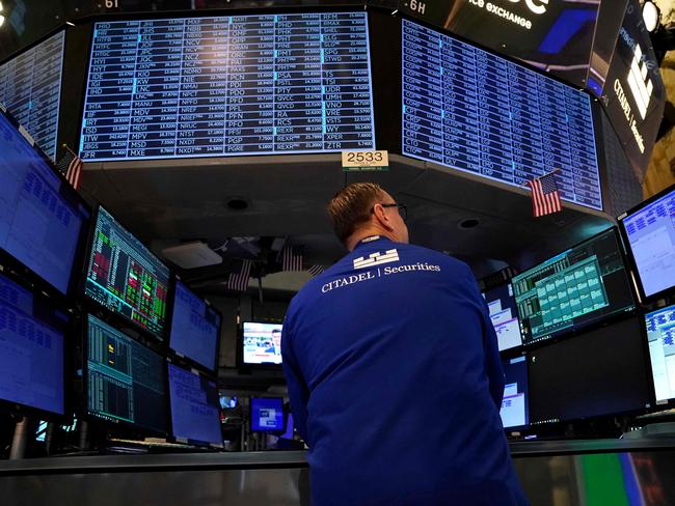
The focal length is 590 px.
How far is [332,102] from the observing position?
3.33m

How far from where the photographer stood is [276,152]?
10.4 ft

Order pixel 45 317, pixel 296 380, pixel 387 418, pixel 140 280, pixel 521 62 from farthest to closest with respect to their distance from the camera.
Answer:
pixel 521 62 → pixel 140 280 → pixel 45 317 → pixel 296 380 → pixel 387 418

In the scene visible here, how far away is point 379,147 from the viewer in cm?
321

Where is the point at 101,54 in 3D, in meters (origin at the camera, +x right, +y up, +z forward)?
(-1.37, 1.16, 3.41)

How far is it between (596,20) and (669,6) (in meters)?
3.87

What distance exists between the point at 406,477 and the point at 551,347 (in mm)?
2233

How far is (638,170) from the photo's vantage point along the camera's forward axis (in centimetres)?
522

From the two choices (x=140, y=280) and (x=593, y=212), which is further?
(x=593, y=212)

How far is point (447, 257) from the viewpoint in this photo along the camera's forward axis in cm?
152

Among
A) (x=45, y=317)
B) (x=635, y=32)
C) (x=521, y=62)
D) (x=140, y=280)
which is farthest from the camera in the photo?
(x=635, y=32)

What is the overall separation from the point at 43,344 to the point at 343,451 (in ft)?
4.03

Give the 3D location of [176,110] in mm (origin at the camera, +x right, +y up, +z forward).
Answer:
(-906, 801, 3293)

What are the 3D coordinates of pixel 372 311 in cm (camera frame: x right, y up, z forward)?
(8, -14, 137)

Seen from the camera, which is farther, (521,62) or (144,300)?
(521,62)

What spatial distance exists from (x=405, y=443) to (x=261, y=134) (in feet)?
7.74

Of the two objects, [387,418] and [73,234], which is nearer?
[387,418]

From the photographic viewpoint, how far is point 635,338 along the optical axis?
2604 millimetres

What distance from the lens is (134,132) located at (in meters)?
3.23

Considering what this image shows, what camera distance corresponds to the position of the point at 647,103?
5566 mm

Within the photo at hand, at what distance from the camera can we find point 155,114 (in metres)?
3.28

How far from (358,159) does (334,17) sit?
102 cm

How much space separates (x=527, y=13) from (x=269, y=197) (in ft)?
7.74
